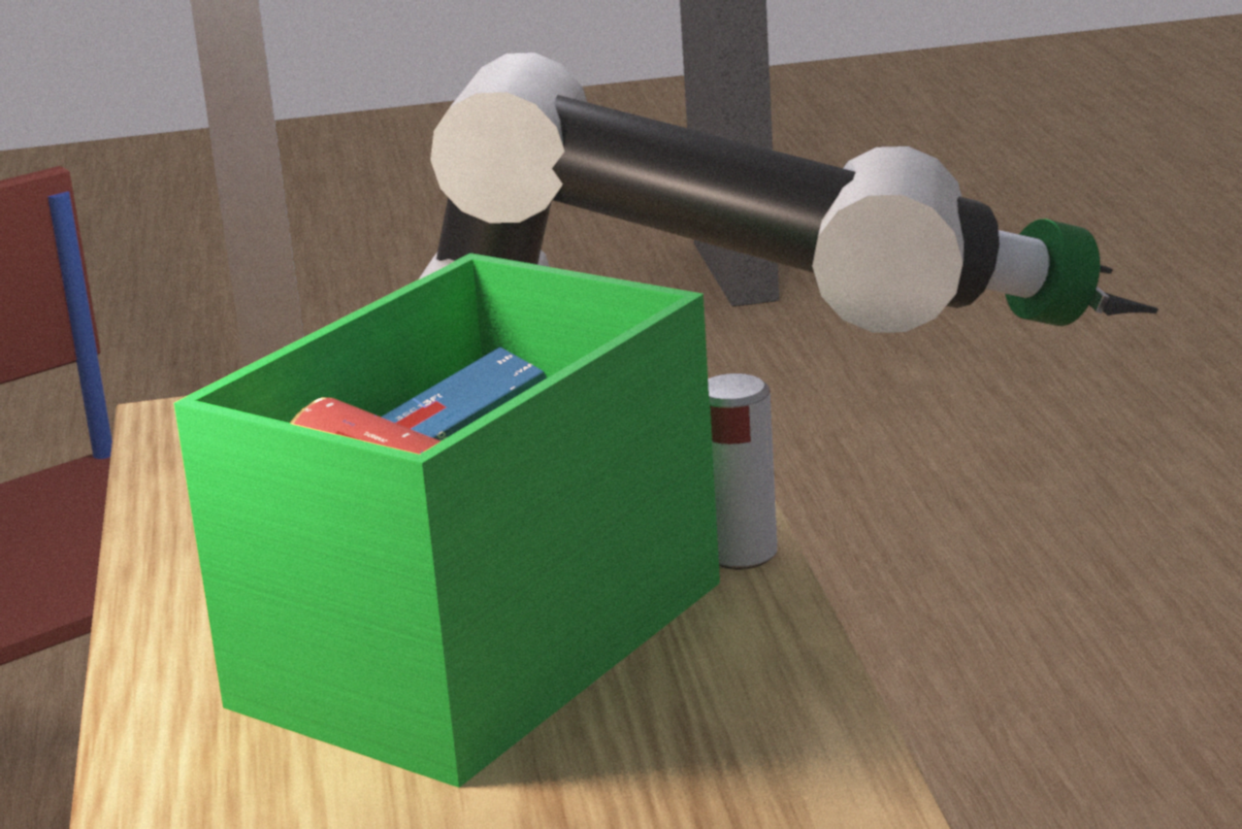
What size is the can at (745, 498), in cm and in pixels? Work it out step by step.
Physical size ≈ 14.0 cm
Edges: (738, 374), (749, 568)
Apparent size = √((749 - 738)² + (568 - 374)²) = 194 px
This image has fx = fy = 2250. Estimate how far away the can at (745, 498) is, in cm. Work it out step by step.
Depth = focal length · physical size / apparent size = 2250 · 14.0 / 194 = 162.4 cm
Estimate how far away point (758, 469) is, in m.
1.590
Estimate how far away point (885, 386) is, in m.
4.164
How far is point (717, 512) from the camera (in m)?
1.604
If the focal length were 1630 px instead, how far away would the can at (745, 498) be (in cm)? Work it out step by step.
Depth = focal length · physical size / apparent size = 1630 · 14.0 / 194 = 117.6 cm
